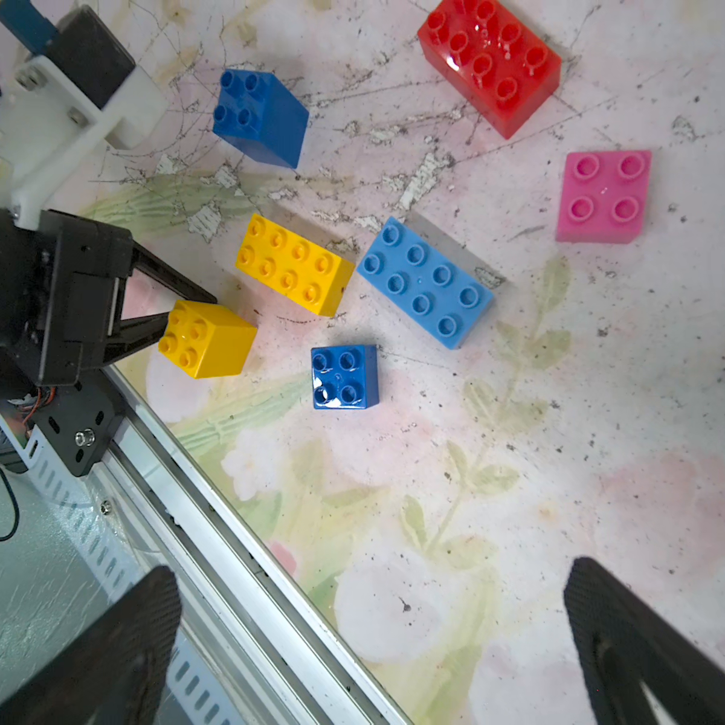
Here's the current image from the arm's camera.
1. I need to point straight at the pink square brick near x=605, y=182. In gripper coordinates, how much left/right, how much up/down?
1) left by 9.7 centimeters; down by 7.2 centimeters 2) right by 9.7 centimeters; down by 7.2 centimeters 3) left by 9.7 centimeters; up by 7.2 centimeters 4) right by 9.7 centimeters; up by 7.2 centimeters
4
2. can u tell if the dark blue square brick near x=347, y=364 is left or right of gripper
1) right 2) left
2
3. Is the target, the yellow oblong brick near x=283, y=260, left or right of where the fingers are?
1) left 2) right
1
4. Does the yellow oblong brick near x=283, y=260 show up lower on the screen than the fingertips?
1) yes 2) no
2
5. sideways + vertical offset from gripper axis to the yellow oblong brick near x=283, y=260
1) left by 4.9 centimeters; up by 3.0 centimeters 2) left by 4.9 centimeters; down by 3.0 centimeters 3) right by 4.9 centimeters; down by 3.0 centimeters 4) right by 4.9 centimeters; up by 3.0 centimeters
1
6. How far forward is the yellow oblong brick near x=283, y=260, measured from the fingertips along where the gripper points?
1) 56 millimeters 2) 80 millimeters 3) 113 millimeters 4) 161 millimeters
4
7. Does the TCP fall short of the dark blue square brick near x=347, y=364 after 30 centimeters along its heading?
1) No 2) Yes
1
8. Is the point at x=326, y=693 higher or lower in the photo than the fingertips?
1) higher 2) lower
2
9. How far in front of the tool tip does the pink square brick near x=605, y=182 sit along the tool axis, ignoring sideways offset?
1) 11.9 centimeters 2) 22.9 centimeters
1
